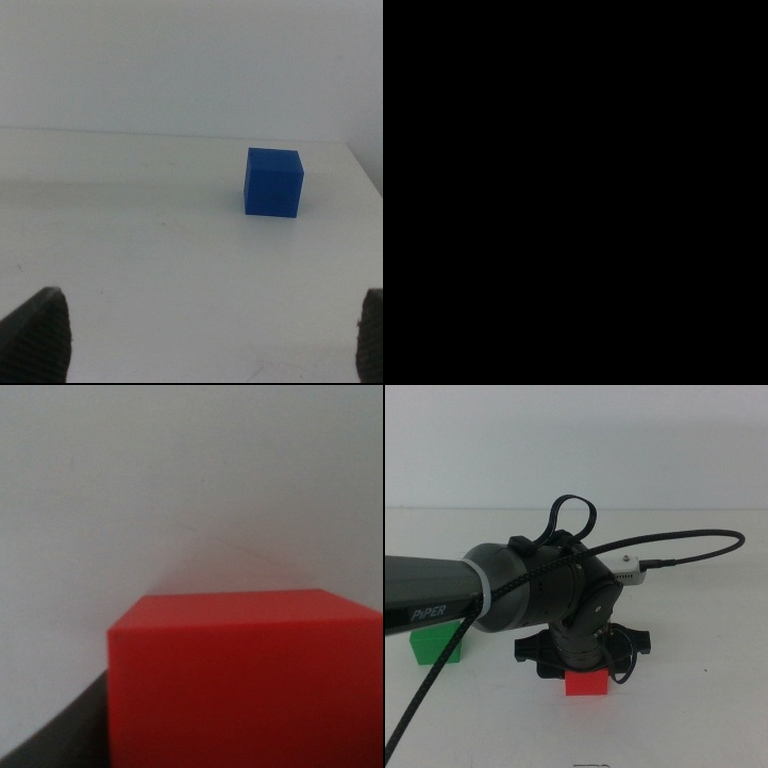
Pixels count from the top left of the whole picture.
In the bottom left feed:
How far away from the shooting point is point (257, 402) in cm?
13.3

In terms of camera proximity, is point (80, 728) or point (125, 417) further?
point (125, 417)

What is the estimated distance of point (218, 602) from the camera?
119 millimetres

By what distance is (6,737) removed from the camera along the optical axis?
0.141 metres

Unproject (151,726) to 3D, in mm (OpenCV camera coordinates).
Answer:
(-7, 28, 90)

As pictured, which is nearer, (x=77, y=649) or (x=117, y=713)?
(x=117, y=713)

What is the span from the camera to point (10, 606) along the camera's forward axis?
0.454ft

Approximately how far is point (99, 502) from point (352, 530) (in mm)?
72

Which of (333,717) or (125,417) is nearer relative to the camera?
(333,717)

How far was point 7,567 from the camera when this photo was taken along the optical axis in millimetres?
138

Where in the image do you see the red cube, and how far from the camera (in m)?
(251, 678), 0.090 m

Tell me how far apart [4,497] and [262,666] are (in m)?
0.088

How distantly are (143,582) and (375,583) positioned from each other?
6.6cm

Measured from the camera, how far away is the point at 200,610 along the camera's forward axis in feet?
0.358

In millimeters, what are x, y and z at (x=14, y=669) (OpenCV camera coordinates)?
(-49, 26, 139)

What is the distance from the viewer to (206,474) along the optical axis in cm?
13.5

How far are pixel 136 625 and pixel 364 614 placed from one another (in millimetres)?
46

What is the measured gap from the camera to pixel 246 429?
134mm
